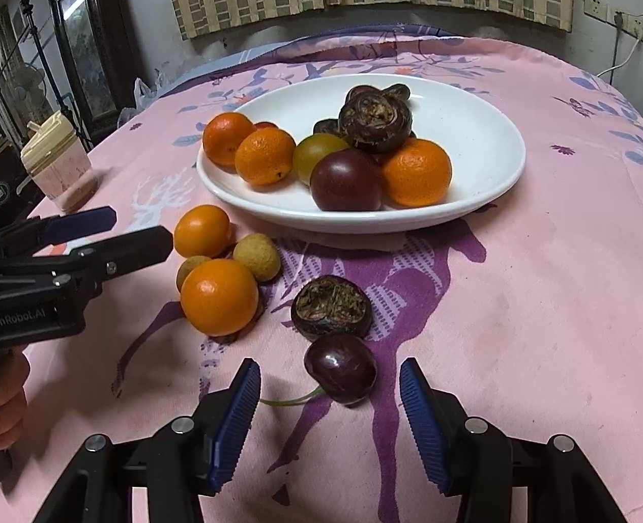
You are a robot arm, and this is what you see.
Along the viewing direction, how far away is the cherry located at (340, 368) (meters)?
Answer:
0.112 m
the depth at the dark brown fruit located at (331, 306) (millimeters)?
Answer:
136 mm
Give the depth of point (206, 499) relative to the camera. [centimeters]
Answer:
9.8 cm
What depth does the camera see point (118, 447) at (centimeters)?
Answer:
6.5 cm
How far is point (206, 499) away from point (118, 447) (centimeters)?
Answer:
5.9 cm
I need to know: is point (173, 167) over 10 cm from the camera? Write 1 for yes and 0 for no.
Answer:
1
